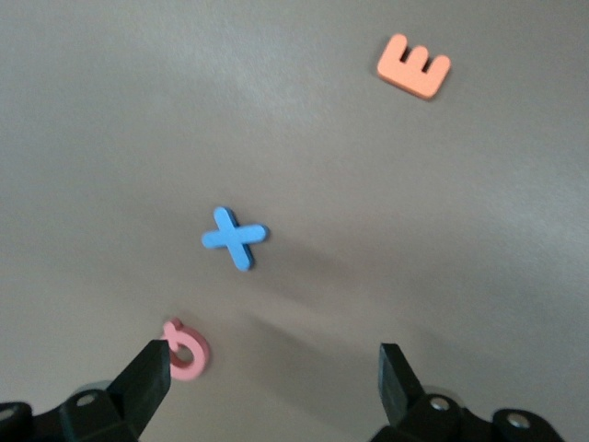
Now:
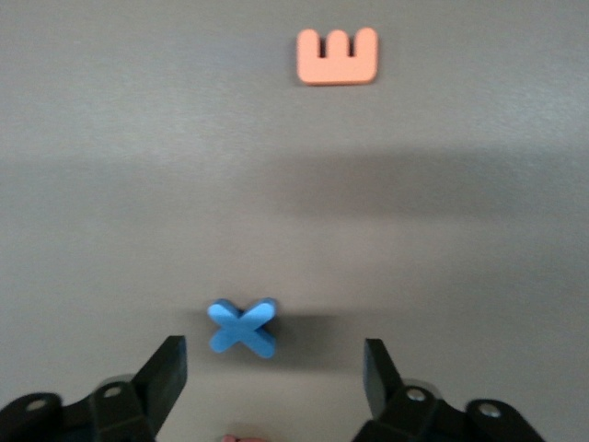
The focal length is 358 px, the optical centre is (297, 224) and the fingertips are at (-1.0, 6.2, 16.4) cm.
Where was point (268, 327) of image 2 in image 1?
[253, 246]
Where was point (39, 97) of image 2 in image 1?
out of view
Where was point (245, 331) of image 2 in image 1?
[235, 240]
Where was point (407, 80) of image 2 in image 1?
[456, 111]
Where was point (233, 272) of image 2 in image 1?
[248, 191]
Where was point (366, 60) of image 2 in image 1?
[433, 80]
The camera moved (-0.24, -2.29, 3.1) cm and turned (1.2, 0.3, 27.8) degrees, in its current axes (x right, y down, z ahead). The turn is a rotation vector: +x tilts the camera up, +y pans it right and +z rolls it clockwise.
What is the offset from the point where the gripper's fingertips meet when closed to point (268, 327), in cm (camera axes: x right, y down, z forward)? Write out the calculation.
Same point in image 1: (253, 246)
Lens distortion: small
Without the rotation = (253, 246) rotated by (-1.2, -0.3, -27.8) degrees = (268, 272)
Shift in y = 272 - 327 = -55 px
Pixels from centre = 272 - 224 = 48 px
Depth = (focal length * move down - pixels from centre * move ahead) / shift = (358 * (-2.29) - 48 * 3.1) / (-55) = (-819.82 - 148.8) / (-55) = -968.62 / (-55) = 17.6 cm
Right of the camera = (x - centre x) * depth / focal length = (268 - 297) * 17.6 / 358 = -1.4 cm
Down from the camera = (y - centre y) * depth / focal length = (327 - 224) * 17.6 / 358 = 5.1 cm
Offset = (right, down, depth) - fingertips = (-1.4, 5.1, 17.6) - (-1.0, 6.2, 16.4) = (-0.4, -1.1, 1.2) cm
Between the fingers? maybe
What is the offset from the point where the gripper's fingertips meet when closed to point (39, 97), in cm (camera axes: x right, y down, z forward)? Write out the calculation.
Same point in image 1: out of view, so can't triangulate
Depth by eye ≈ 16.4 cm
Right of the camera ≈ -12.0 cm
Down from the camera ≈ -5.9 cm
Offset = (right, down, depth) - fingertips = (-12.0, -5.9, 16.4) - (-1.0, 6.2, 16.4) = (-11.0, -12.1, 0.0) cm
Between the fingers? no
